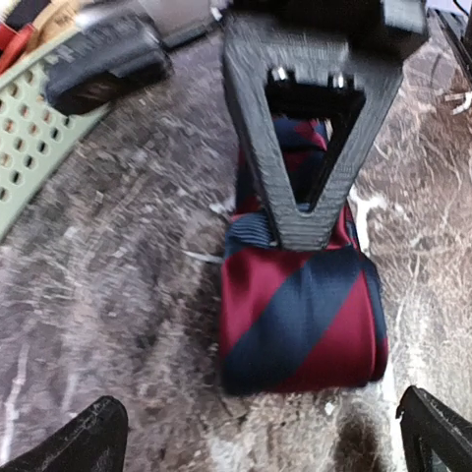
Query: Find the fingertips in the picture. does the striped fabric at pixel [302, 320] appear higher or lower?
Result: higher
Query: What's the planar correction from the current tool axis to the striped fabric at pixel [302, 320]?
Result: right: 1.1cm; up: 2.4cm
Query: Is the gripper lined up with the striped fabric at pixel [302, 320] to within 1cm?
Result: no
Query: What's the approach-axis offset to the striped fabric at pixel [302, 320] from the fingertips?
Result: 1.8cm
